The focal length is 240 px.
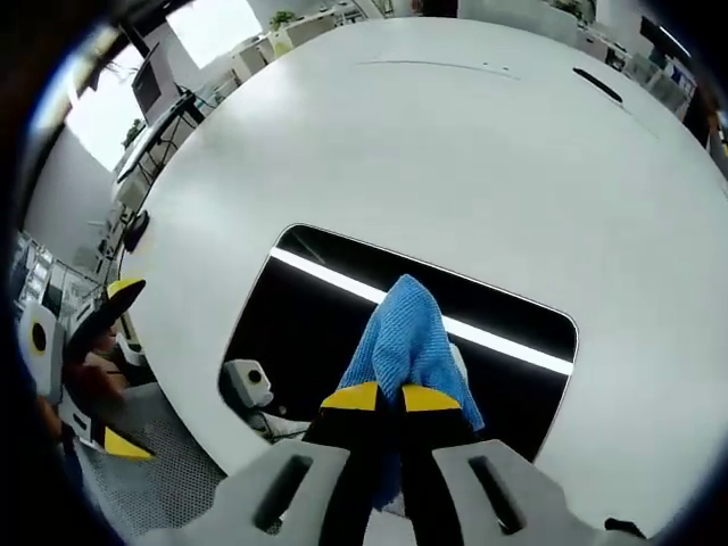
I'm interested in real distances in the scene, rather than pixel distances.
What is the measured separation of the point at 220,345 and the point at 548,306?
0.253 meters

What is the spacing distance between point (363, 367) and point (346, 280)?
6.6 centimetres

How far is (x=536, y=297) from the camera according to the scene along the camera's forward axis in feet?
0.428

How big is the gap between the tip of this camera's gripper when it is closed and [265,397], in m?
0.097

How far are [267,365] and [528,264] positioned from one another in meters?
0.195

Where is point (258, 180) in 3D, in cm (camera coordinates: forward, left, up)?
(22.4, 12.7, 10.3)

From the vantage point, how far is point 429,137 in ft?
0.635

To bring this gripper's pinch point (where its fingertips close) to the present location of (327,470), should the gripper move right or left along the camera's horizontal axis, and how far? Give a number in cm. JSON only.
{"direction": "left", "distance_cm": 2.4}

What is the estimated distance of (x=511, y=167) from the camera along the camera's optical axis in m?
0.166

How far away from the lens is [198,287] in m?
0.196

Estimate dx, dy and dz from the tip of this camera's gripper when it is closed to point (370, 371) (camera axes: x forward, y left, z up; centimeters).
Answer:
(-2.2, 1.4, 1.0)

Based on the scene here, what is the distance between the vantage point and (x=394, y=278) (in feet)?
0.500

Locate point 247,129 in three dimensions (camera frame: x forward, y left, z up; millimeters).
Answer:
(286, 203, 231)

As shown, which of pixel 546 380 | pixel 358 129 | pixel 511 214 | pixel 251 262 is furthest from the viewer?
pixel 358 129

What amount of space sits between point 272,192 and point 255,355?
5.97 inches

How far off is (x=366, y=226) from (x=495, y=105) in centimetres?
21.7

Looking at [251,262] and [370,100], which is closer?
[251,262]

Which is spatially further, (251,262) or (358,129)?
(358,129)

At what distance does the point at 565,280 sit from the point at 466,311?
0.080 m

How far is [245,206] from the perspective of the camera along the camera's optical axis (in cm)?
21.5

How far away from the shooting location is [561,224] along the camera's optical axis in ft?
0.465

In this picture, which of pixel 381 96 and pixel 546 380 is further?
pixel 381 96

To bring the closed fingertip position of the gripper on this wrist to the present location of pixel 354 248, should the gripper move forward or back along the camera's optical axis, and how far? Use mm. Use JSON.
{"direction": "forward", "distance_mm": 38}

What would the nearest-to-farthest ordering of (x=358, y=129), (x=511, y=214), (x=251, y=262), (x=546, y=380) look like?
(x=546, y=380), (x=511, y=214), (x=251, y=262), (x=358, y=129)

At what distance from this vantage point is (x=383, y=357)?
0.100 m

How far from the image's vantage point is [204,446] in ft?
0.455

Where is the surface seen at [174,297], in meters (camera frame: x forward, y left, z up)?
(0.203, 0.232, -0.026)
